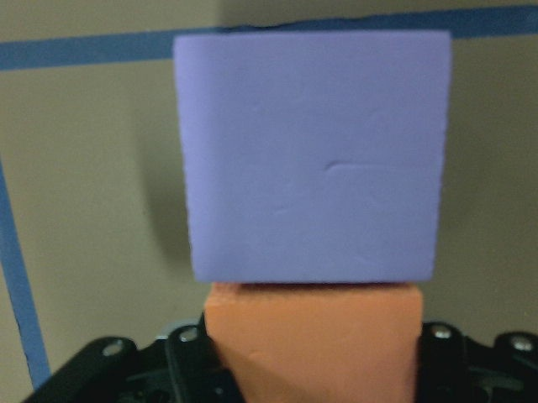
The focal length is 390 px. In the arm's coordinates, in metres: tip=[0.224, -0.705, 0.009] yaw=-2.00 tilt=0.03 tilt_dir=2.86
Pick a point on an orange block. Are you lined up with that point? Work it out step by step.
Orange block: pixel (313, 337)
Going straight down, the gripper lands at: (304, 295)
Offset right in the picture ~ 0.000 m
Offset up in the picture ~ 0.017 m (measured parallel to the ground, though from here the point appears below the landing spot)
Picture right, in the arm's axes = (cos(yaw), sin(yaw)) = (cos(-2.00), sin(-2.00)) = (-0.416, -0.909)
Picture up, in the arm's axes = (-sin(yaw), cos(yaw)) = (0.909, -0.416)
Move = offset right * picture right + offset up * picture up = 0.000 * (-0.416, -0.909) + 0.017 * (0.909, -0.416) = (0.015, -0.007) m
New position = tip + move = (0.224, -0.705) + (0.015, -0.007) = (0.239, -0.712) m
Length of the move = sqrt(0.015**2 + (-0.007)**2) = 0.017 m
Lined up (within 0.02 m)? 0.017 < 0.02, so yes
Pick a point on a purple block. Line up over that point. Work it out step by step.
Purple block: pixel (312, 155)
Going straight down, the gripper lands at: (304, 295)
Offset right in the picture ~ -0.001 m
Offset up in the picture ~ 0.064 m
Picture right, in the arm's axes = (cos(yaw), sin(yaw)) = (cos(-2.00), sin(-2.00)) = (-0.416, -0.909)
Picture up, in the arm's axes = (-sin(yaw), cos(yaw)) = (0.909, -0.416)
Move = offset right * picture right + offset up * picture up = -0.001 * (-0.416, -0.909) + 0.064 * (0.909, -0.416) = (0.059, -0.026) m
New position = tip + move = (0.224, -0.705) + (0.059, -0.026) = (0.283, -0.731) m
Length of the move = sqrt(0.059**2 + (-0.026)**2) = 0.064 m
Lined up before the move (within 0.02 m)? 0.064 >= 0.02, so no
